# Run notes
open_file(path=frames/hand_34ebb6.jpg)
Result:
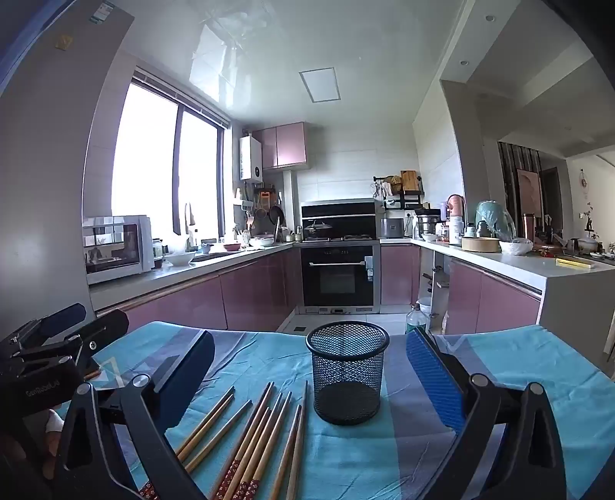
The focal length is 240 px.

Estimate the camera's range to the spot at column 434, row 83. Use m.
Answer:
1.37 m
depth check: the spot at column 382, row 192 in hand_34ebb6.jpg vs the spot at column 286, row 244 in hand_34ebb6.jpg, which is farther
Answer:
the spot at column 382, row 192 in hand_34ebb6.jpg
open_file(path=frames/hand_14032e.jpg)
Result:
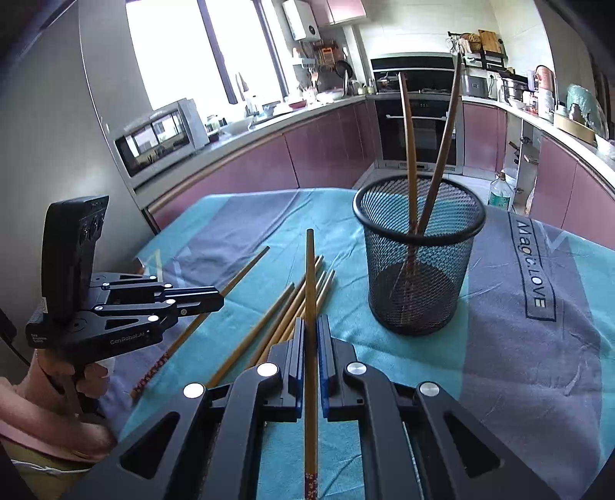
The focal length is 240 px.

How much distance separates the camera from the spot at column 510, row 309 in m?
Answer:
0.15 m
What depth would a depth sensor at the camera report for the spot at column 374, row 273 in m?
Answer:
0.16 m
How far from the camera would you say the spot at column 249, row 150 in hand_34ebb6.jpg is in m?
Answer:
2.30 m
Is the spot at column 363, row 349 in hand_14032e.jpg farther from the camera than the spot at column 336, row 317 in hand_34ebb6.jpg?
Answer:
no
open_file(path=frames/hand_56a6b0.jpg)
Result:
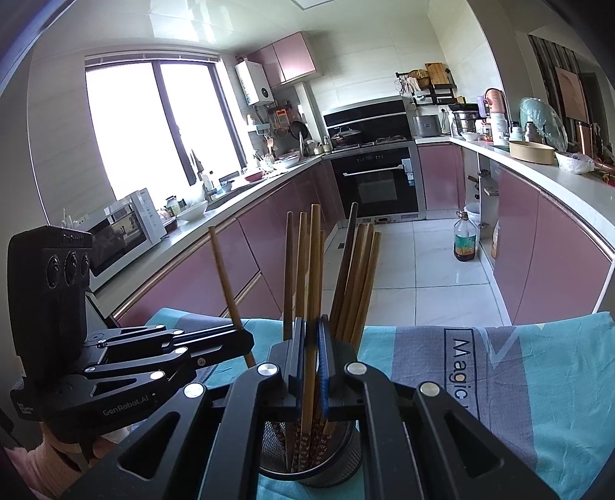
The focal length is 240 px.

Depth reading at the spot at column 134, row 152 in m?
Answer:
1.08 m
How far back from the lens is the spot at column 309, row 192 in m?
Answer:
1.83 m
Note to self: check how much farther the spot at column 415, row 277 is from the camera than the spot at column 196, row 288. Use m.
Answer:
0.61 m
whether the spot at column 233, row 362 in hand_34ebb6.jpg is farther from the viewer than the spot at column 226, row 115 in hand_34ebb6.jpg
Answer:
no
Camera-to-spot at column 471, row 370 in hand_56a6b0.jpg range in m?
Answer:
0.19 m
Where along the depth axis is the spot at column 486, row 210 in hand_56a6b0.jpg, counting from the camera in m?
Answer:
1.16 m
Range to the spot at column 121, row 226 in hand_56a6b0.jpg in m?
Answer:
0.67 m
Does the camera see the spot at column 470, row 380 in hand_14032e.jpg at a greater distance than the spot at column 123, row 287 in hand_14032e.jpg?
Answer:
no
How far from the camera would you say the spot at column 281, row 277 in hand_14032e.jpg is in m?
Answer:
0.25 m
